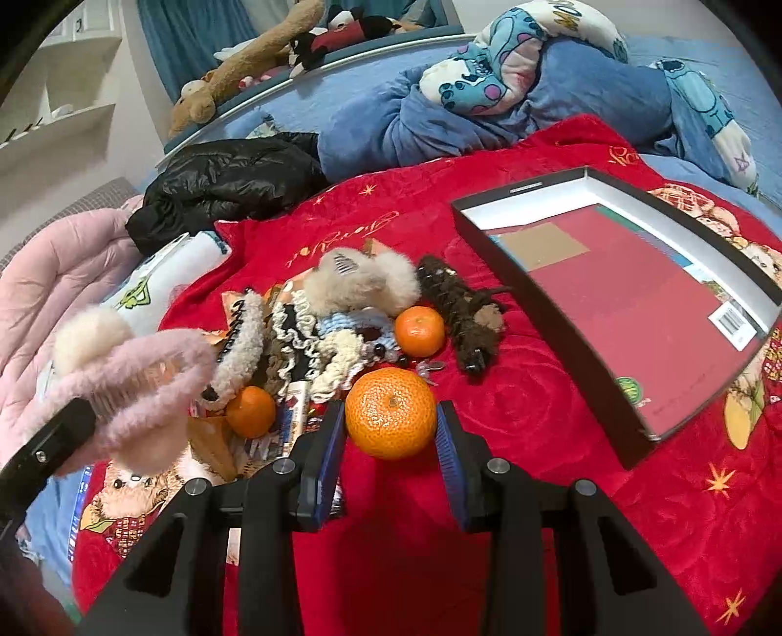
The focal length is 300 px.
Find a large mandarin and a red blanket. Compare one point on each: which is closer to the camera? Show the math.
Large mandarin: pixel (392, 414), depth ≈ 10.7 cm
Red blanket: pixel (536, 440), depth ≈ 14.0 cm
Compare the depths: 10.7 < 14.0
Closer to the camera: large mandarin
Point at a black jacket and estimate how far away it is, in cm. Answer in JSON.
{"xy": [229, 181], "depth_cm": 61.1}
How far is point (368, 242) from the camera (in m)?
0.289
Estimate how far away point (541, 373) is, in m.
0.171
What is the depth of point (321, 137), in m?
0.640
